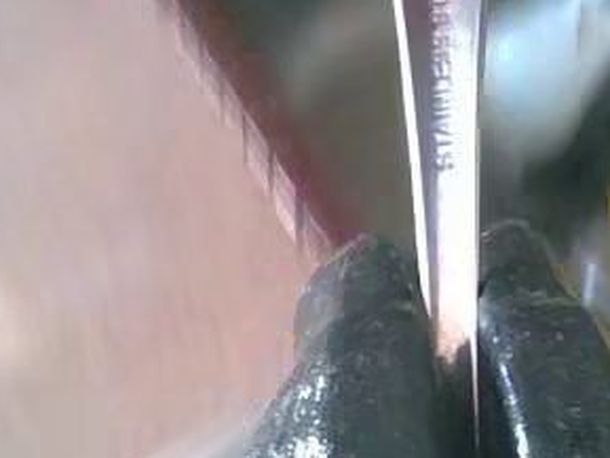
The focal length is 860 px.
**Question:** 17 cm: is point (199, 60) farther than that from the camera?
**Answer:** Yes

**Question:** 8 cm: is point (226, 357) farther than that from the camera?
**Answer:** Yes

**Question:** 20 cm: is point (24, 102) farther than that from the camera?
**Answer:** Yes

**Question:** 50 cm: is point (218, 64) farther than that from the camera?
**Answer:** No

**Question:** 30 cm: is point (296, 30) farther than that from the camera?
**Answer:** Yes

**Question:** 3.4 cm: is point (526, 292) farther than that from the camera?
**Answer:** Yes

